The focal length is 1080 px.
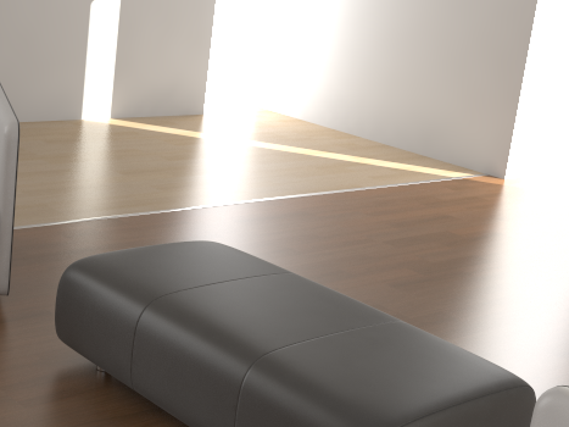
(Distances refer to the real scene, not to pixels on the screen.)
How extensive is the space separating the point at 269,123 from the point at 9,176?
435 cm

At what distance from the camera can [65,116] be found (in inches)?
274

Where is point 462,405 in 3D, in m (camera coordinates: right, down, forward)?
(0.42, 0.45, 2.61)

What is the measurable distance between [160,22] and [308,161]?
153 centimetres

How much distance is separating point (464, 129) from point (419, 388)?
4594 mm

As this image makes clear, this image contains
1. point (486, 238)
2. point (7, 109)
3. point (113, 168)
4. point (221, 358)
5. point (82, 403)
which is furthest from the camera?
point (113, 168)

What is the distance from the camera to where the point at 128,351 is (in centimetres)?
300

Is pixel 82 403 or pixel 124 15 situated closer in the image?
pixel 82 403

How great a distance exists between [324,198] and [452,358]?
299 cm

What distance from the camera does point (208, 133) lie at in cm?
712

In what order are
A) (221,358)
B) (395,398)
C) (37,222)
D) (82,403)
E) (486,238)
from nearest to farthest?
(395,398) → (221,358) → (82,403) → (37,222) → (486,238)

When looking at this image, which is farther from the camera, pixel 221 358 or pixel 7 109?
pixel 7 109

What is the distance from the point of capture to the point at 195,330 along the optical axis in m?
2.84

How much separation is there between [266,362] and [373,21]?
16.9ft

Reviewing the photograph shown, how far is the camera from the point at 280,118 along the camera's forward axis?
7993mm

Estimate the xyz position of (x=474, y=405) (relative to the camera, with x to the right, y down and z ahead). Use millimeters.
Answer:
(452, 459, 2642)

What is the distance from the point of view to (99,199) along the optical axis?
519cm

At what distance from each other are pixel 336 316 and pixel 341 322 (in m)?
0.05

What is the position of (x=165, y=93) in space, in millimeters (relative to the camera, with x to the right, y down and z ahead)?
(-832, -836, 7478)

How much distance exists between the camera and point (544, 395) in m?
1.91

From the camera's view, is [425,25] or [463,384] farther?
[425,25]

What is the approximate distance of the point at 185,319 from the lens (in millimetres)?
2888

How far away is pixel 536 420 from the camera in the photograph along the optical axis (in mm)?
1917
